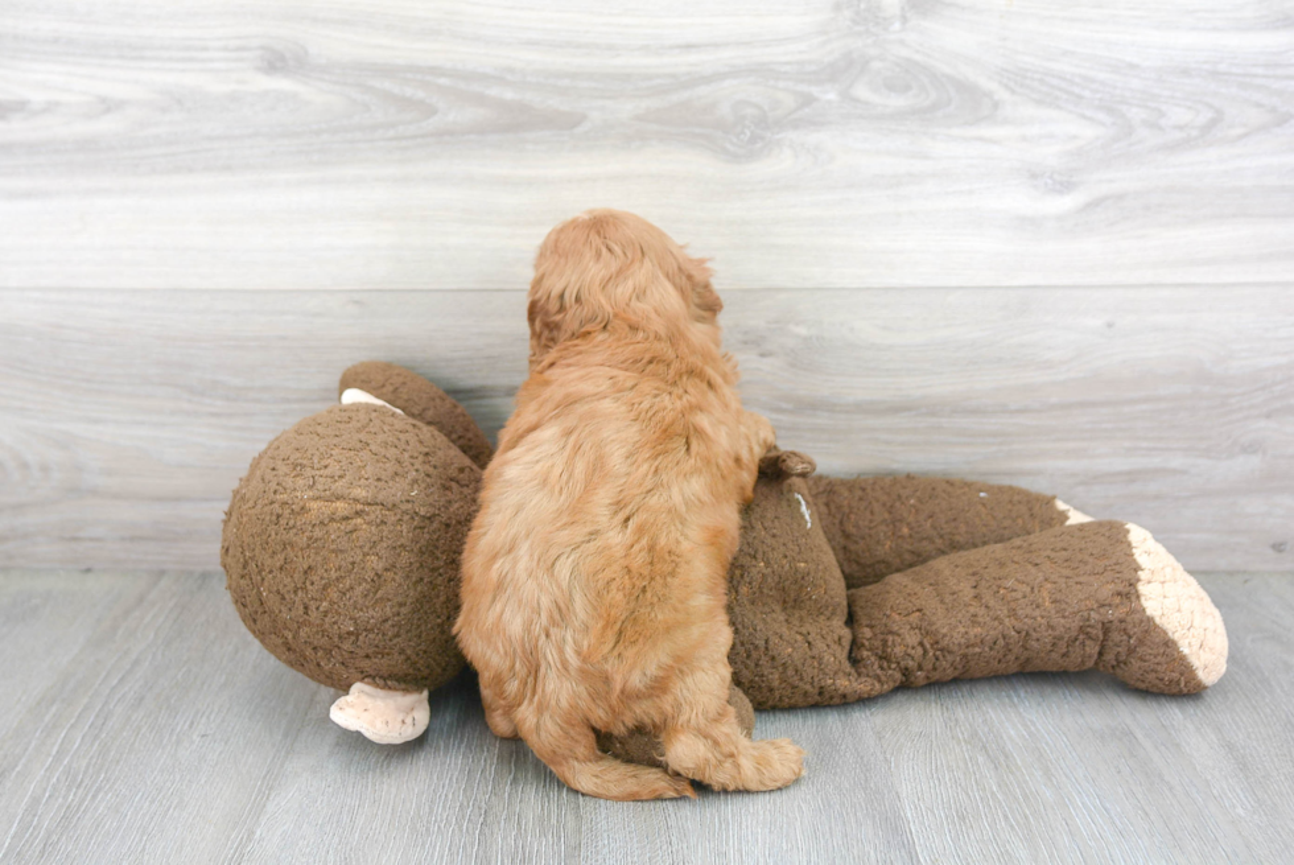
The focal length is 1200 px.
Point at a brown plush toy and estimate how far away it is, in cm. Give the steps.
Location: (792, 576)
Opposite edges: (230, 536), (1220, 623)
Apparent size = sqrt((1220 - 230)^2 + (623 - 536)^2) = 994 px
Physical size ≈ 51.0 cm
Distance = focal length * physical size / apparent size = 1200 * 51.0 / 994 = 61.6 cm
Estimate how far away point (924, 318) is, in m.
0.698
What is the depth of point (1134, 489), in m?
0.739
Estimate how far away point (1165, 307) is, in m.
0.696
